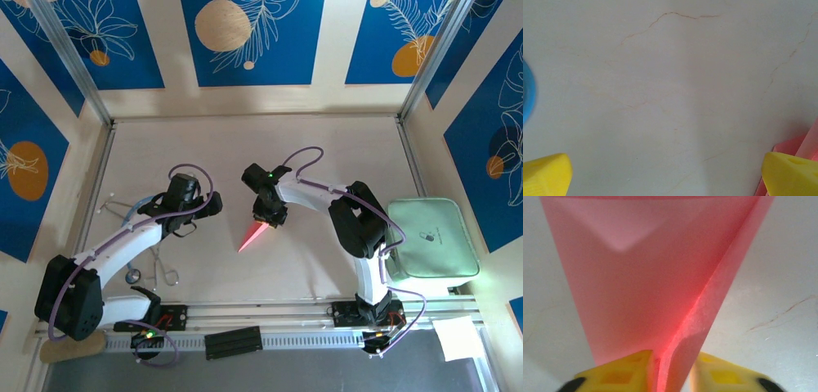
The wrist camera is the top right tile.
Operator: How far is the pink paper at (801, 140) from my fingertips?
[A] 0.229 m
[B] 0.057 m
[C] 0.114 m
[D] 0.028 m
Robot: [A]
